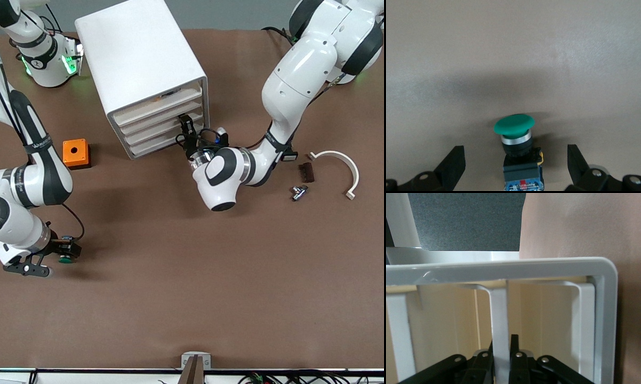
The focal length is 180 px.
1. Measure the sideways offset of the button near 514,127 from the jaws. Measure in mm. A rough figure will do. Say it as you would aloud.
Left: two millimetres.
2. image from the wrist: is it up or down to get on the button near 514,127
Up.
